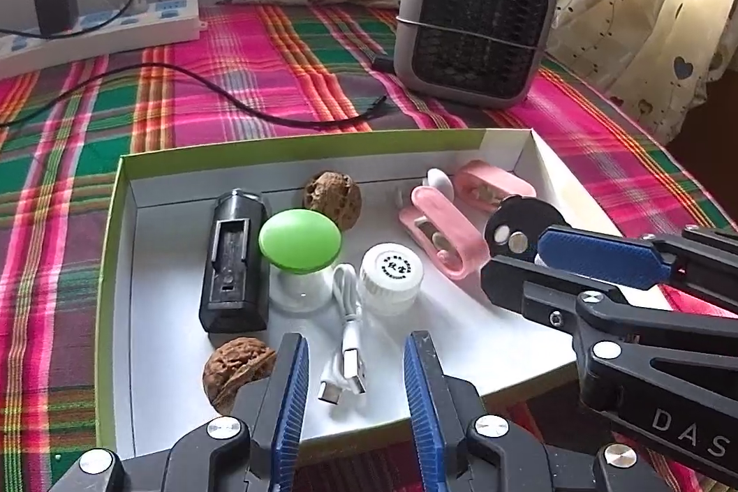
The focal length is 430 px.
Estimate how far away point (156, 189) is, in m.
0.203
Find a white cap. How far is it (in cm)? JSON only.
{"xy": [391, 272], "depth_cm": 17.9}
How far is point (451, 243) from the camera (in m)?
0.206
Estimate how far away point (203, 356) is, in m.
0.160
